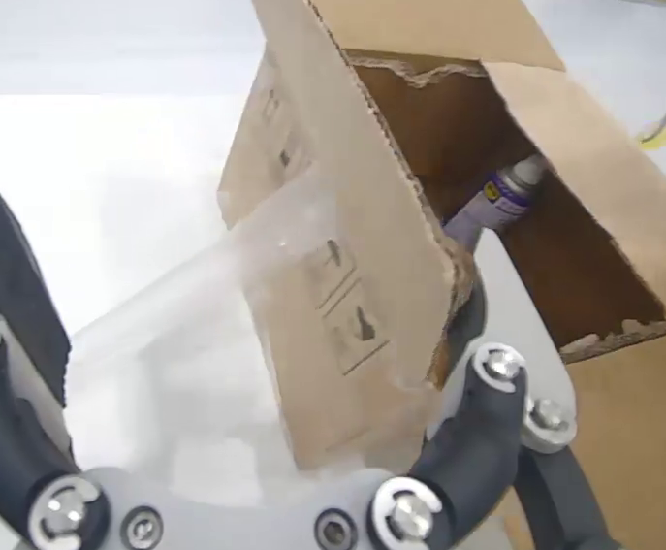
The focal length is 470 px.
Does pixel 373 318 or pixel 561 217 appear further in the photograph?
pixel 561 217

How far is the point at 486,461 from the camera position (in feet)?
0.260

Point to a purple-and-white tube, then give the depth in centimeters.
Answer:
[502, 191], 42.9 centimeters

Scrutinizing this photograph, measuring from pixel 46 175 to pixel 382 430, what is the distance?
0.324 m

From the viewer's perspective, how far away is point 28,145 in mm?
353

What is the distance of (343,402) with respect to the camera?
10.12 inches

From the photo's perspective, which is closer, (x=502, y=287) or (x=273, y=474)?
(x=502, y=287)

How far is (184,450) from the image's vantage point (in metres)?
0.301

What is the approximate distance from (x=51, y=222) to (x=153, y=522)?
341 mm

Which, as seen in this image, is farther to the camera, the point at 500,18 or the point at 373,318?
the point at 500,18

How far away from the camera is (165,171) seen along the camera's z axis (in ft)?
1.316

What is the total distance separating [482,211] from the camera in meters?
0.443

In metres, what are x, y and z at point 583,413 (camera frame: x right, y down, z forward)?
(0.106, 0.059, 0.229)

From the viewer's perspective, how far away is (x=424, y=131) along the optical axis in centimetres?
44.4

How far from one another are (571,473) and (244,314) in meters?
0.292

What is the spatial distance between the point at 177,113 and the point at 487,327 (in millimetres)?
425

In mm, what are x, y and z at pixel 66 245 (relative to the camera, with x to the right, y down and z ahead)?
(-204, -20, 328)

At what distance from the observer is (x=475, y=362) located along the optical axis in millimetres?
93
